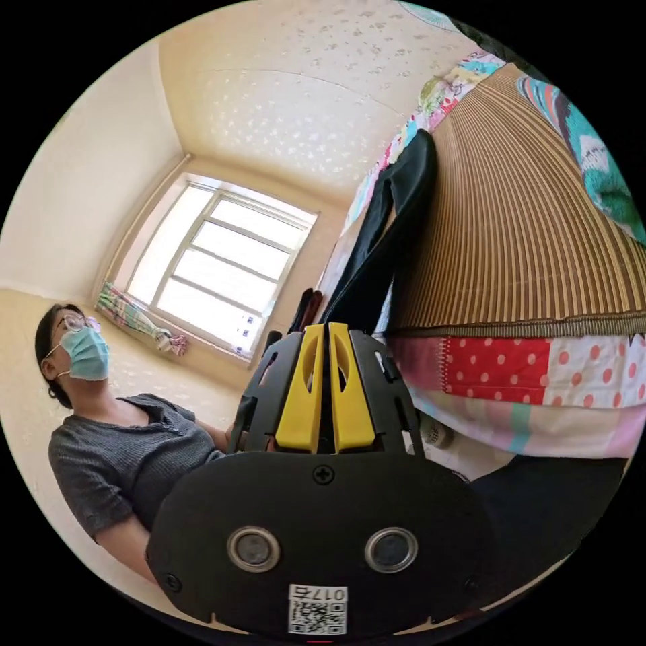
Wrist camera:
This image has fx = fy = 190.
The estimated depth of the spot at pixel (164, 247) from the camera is 142 centimetres.
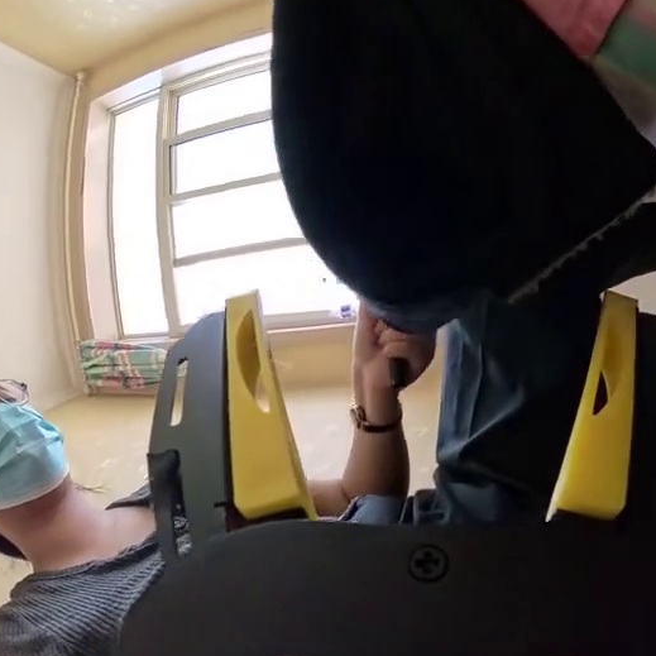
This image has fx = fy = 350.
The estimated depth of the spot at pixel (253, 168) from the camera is 167 centimetres.
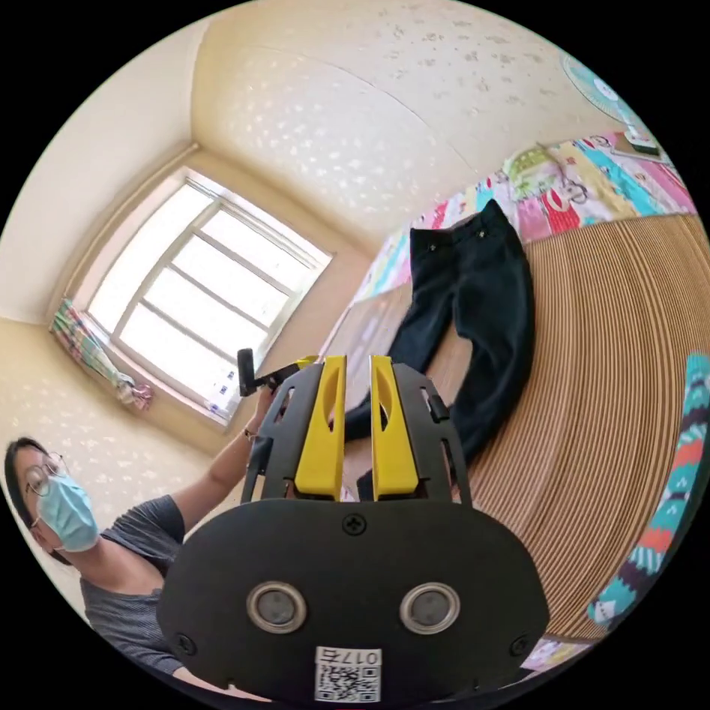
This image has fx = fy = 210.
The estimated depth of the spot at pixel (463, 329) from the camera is 38 centimetres.
